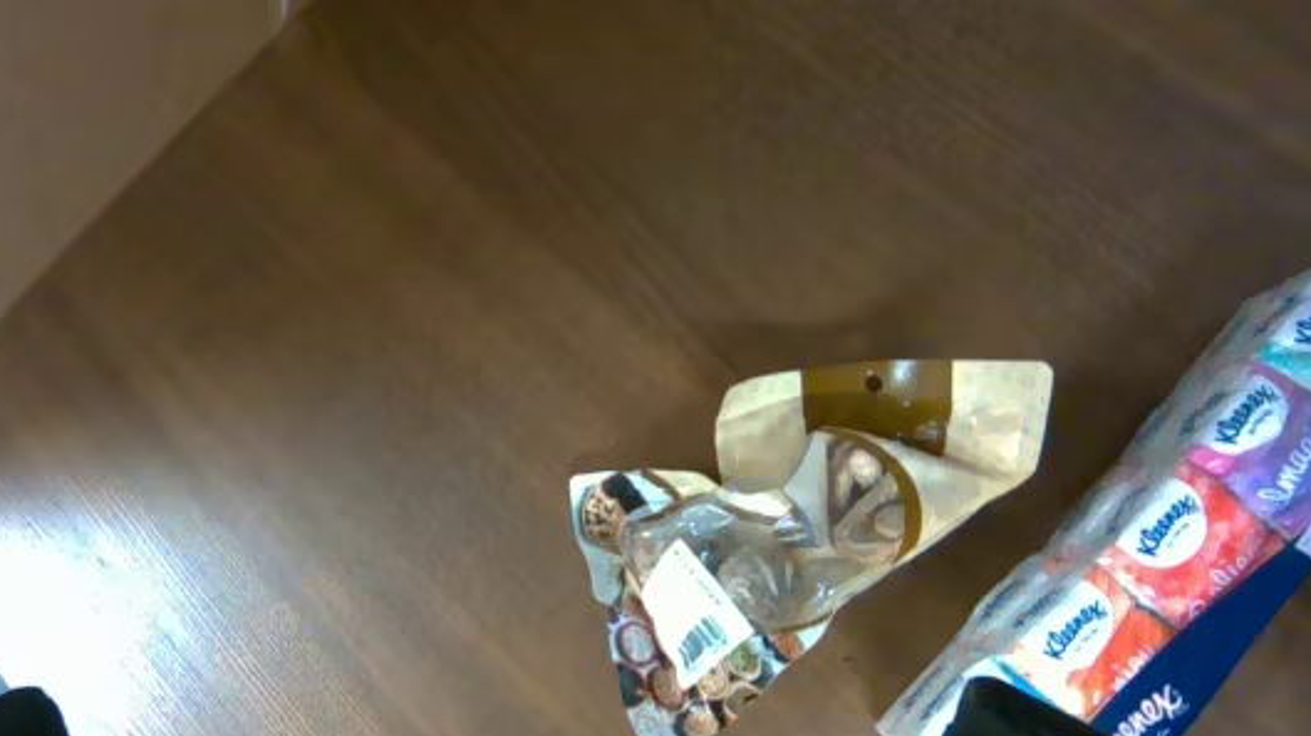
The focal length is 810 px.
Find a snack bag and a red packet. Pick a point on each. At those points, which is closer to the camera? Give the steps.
Snack bag: pixel (873, 447), depth: about 34.9 cm
Red packet: pixel (1193, 541), depth: about 31.1 cm
Compare the depths: 31.1 < 34.9
Closer to the camera: red packet
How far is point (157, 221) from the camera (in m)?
0.479
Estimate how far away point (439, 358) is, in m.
0.437
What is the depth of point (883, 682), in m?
0.375
